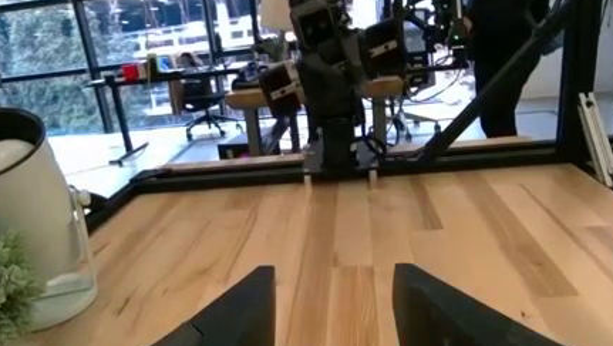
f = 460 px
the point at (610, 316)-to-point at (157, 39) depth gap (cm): 367.2
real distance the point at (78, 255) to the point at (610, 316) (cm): 49.4
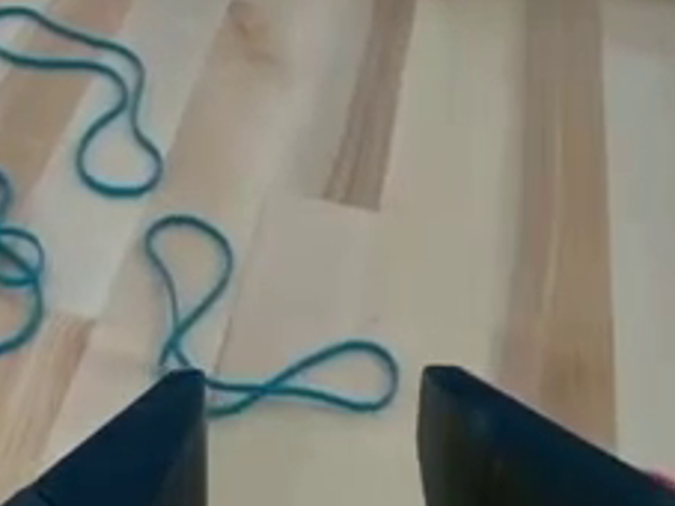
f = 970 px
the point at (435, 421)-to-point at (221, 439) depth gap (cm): 20.0
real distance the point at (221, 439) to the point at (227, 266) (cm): 7.2
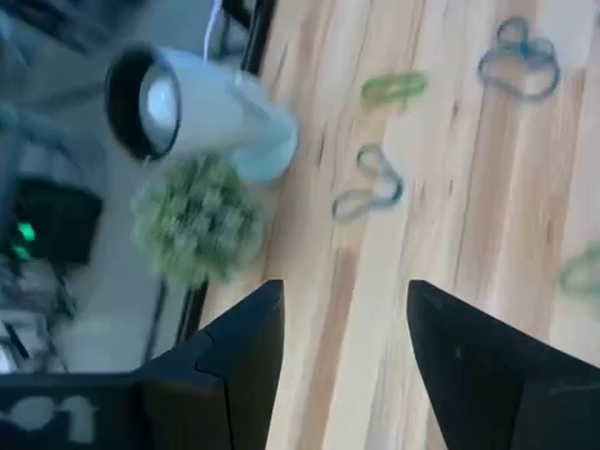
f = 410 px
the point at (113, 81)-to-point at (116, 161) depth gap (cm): 243.1
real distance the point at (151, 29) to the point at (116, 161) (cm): 99.5
